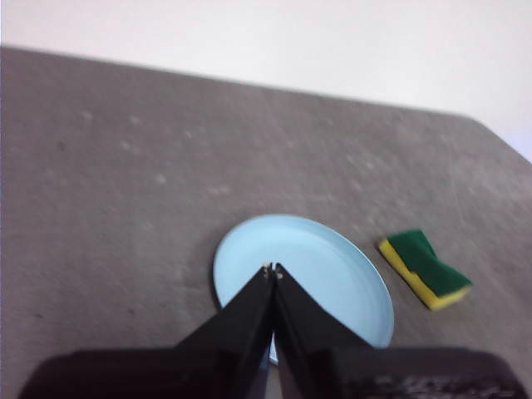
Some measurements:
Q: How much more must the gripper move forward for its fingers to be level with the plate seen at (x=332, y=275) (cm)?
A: The approach depth from the fingertips to the plate seen at (x=332, y=275) is about 27.1 cm.
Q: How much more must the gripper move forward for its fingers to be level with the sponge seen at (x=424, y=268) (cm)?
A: The approach depth from the fingertips to the sponge seen at (x=424, y=268) is about 29.3 cm.
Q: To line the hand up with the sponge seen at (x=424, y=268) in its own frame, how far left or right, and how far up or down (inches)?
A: The in-plane displacement from the gripper axis to the sponge seen at (x=424, y=268) amounts to 7.4 in to the right and 6.7 in down.
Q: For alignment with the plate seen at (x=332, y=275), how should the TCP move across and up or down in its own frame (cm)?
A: The sideways and vertical offset from the gripper's axis to the plate seen at (x=332, y=275) is 7.2 cm to the right and 16.8 cm down.
